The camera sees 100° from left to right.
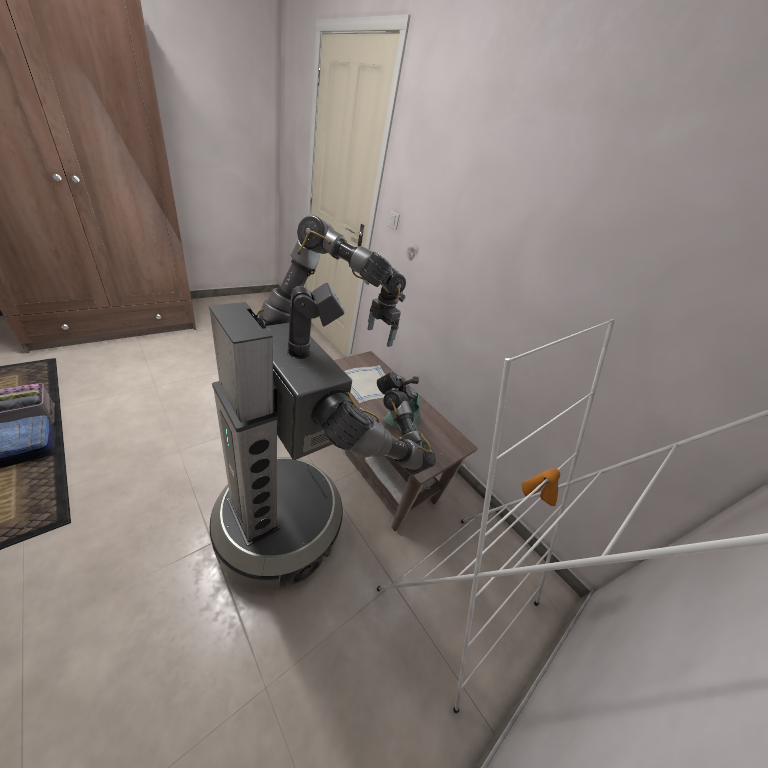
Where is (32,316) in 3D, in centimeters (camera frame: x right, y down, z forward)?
(-218.4, -41.9, 199.3)

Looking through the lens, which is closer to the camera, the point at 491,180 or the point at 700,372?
the point at 700,372

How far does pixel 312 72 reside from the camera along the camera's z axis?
2188mm

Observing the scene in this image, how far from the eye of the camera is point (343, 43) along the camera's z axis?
1.91 m

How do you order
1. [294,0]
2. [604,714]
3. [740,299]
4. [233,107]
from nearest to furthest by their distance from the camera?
1. [604,714]
2. [740,299]
3. [294,0]
4. [233,107]

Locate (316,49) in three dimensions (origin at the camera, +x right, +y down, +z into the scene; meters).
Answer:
(-0.438, -2.169, 2.079)

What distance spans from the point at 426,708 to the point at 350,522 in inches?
29.68

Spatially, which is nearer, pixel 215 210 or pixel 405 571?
pixel 405 571

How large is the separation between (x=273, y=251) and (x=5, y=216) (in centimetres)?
185.4

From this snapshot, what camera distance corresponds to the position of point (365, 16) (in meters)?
1.74

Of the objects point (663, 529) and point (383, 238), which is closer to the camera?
point (663, 529)

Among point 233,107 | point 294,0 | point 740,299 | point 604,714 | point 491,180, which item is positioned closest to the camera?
point 604,714

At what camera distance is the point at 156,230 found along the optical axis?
6.956 feet

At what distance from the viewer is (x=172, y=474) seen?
5.464 feet

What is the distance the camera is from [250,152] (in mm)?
2662

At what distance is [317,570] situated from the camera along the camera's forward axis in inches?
57.33

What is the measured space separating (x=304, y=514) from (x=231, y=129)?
2909 millimetres

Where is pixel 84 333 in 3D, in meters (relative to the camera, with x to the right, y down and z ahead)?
(-2.061, -0.348, 2.207)

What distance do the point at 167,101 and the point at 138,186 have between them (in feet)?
2.61

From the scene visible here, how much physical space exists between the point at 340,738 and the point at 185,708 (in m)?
0.52

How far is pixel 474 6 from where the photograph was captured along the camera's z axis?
131.0cm

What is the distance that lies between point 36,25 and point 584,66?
232.0cm

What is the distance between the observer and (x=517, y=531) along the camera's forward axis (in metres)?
1.81
